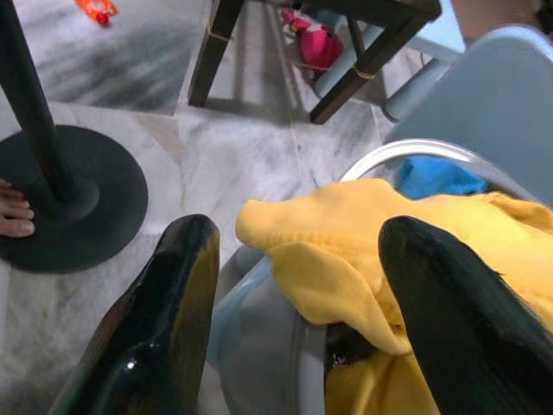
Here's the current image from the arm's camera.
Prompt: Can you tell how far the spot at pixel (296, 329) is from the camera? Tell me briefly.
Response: I'd say 0.180 m.

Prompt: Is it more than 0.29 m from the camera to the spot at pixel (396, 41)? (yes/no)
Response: Yes

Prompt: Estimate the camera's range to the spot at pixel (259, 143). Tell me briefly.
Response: Approximately 0.886 m.

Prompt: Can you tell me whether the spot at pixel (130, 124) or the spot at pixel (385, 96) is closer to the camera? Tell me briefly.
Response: The nearer one is the spot at pixel (130, 124).

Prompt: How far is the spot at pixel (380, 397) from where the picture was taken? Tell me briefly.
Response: Depth: 0.174 m.

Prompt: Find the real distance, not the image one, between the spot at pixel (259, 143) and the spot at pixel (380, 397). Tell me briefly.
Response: Somewhere around 0.762 m.

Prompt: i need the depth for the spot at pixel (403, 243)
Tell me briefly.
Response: 0.090 m.

